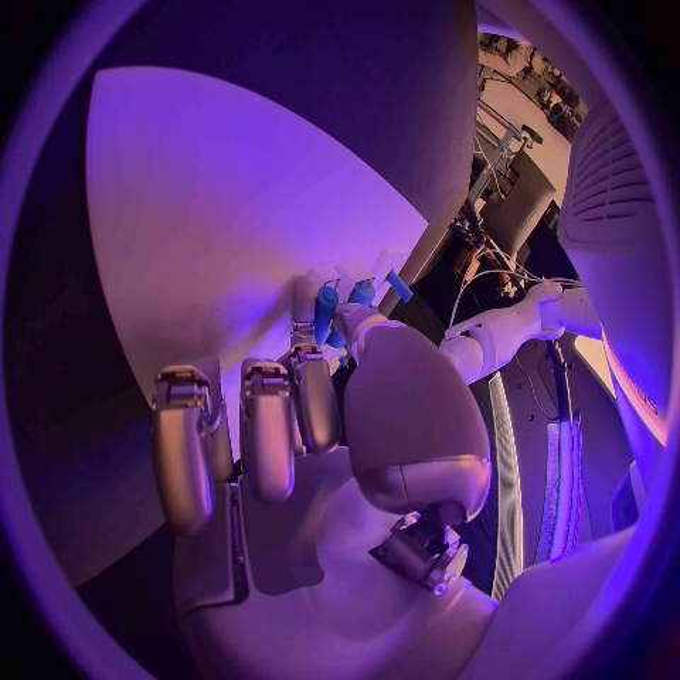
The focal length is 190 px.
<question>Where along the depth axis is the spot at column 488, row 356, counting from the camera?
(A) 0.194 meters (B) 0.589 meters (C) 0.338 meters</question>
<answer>(C) 0.338 meters</answer>
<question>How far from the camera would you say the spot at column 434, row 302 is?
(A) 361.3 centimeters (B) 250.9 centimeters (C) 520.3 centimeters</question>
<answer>(B) 250.9 centimeters</answer>
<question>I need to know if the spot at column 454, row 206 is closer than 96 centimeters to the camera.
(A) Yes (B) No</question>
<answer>(A) Yes</answer>
